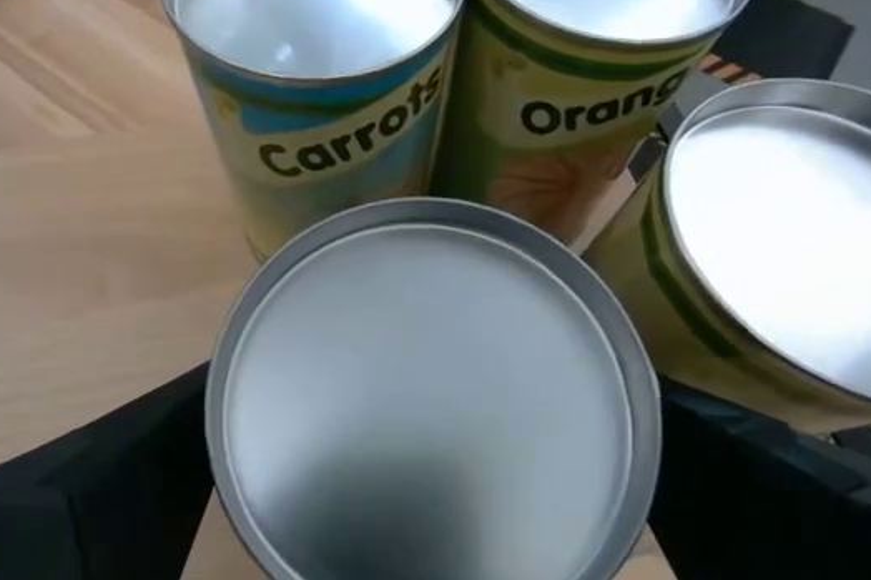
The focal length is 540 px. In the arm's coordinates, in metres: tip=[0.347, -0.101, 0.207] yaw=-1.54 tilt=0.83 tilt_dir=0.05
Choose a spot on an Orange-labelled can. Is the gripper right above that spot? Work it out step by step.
Orange-labelled can: pixel (600, 85)
Going straight down, the gripper lands at: (423, 378)
Error right in the image ≈ 0.044 m
Error up in the image ≈ 0.068 m
Image right, in the arm's axes = (cos(yaw), sin(yaw)) = (cos(-1.54), sin(-1.54)) = (0.031, -1.000)
Image up, in the arm's axes = (-sin(yaw), cos(yaw)) = (1.000, 0.031)
Move = error right * image right + error up * image up = 0.044 * (0.031, -1.000) + 0.068 * (1.000, 0.031) = (0.069, -0.042) m
Target = tip + move = (0.347, -0.101) + (0.069, -0.042) = (0.416, -0.143) m
Length of the move = sqrt(0.069^2 + (-0.042)^2) = 0.081 m
Lined up (within 0.02 m)? 0.081 >= 0.02, so no
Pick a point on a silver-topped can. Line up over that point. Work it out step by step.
Silver-topped can: pixel (434, 393)
Going straight down, the gripper lands at: (423, 378)
Error right in the image ≈ 0.000 m
Error up in the image ≈ -0.009 m
Image right, in the arm's axes = (cos(yaw), sin(yaw)) = (cos(-1.54), sin(-1.54)) = (0.031, -1.000)
Image up, in the arm's axes = (-sin(yaw), cos(yaw)) = (1.000, 0.031)
Move = error right * image right + error up * image up = 0.000 * (0.031, -1.000) + (-0.009) * (1.000, 0.031) = (-0.009, 0.000) m
Target = tip + move = (0.347, -0.101) + (-0.009, 0.000) = (0.338, -0.101) m
Length of the move = sqrt((-0.009)^2 + 0.000^2) = 0.009 m
Lined up before moving (within 0.02 m)? 0.009 < 0.02, so yes
